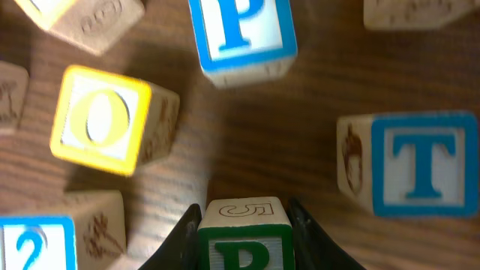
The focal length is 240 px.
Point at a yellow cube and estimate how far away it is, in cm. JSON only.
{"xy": [115, 115], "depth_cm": 7.7}
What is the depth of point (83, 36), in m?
0.091
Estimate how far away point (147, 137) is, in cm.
8.1
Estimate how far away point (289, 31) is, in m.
0.073
